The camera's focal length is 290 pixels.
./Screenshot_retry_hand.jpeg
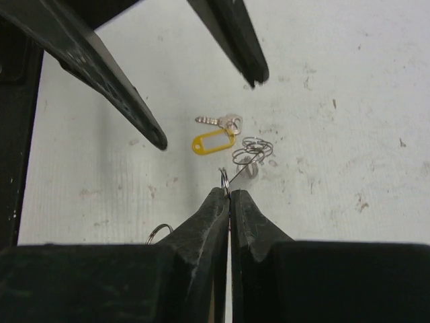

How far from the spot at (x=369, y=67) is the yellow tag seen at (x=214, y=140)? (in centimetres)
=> approximately 22.9 cm
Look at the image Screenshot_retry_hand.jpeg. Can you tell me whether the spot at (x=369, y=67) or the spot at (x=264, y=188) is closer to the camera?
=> the spot at (x=264, y=188)
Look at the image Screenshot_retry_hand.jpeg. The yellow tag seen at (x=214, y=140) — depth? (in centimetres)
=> approximately 32.7 cm
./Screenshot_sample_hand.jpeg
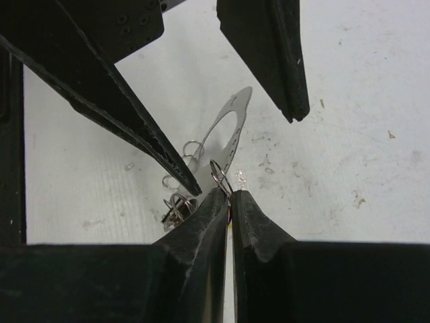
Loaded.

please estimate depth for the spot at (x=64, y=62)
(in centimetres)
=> approximately 8.9 cm
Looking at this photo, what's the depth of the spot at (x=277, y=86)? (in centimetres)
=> approximately 14.0 cm
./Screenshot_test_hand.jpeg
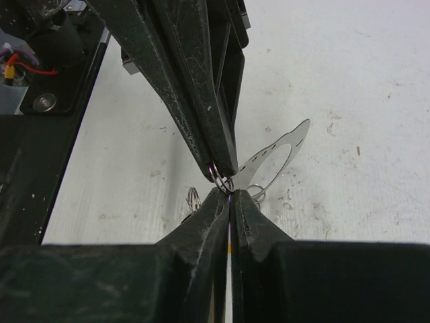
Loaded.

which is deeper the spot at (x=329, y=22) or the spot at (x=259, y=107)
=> the spot at (x=329, y=22)
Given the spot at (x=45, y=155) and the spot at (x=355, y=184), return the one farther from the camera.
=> the spot at (x=45, y=155)
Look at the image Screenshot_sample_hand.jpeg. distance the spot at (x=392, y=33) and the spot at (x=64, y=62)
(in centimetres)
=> approximately 44.4 cm
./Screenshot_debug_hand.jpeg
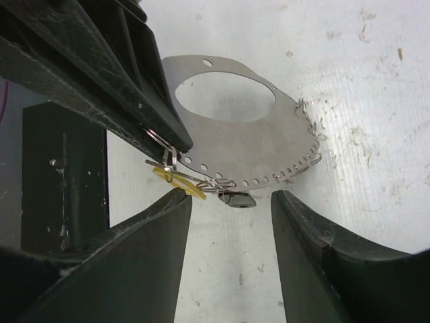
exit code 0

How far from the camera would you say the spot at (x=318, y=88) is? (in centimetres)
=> approximately 29.8 cm
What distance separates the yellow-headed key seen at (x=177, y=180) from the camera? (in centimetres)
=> approximately 15.9 cm
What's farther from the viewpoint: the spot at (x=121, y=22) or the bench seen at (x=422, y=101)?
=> the bench seen at (x=422, y=101)
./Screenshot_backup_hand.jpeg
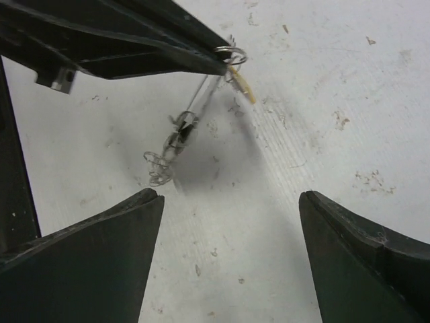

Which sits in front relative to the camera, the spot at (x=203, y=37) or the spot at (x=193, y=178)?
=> the spot at (x=203, y=37)
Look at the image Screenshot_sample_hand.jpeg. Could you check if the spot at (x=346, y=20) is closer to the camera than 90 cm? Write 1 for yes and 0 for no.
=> 1
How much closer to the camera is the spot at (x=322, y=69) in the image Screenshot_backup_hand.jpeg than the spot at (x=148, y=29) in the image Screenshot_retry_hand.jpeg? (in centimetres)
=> 7.1 cm
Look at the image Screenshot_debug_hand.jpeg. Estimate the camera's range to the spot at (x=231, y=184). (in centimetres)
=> approximately 16.5 cm
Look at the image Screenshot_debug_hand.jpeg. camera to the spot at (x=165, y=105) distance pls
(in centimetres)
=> approximately 15.5 cm
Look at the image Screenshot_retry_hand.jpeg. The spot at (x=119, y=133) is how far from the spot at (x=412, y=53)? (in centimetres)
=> approximately 39.5 cm
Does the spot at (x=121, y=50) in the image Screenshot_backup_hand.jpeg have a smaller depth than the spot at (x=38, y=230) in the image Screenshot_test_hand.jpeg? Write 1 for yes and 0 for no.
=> 1
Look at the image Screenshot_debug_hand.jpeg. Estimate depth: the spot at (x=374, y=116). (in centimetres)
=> approximately 27.6 cm
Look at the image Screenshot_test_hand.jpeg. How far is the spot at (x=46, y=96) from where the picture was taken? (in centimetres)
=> approximately 39.9 cm
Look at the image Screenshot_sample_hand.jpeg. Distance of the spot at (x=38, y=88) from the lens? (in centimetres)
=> approximately 35.3 cm
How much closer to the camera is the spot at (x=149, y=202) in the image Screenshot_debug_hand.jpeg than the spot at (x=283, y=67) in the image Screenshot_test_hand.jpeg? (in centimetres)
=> 5.5 cm
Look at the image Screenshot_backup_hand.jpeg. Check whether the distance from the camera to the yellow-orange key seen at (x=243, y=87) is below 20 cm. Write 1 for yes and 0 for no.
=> 0
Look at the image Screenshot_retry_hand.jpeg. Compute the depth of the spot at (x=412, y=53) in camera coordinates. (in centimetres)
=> approximately 37.6 cm
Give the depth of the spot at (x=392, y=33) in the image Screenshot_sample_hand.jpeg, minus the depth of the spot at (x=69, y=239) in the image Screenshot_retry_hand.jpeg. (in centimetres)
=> 9.6 cm
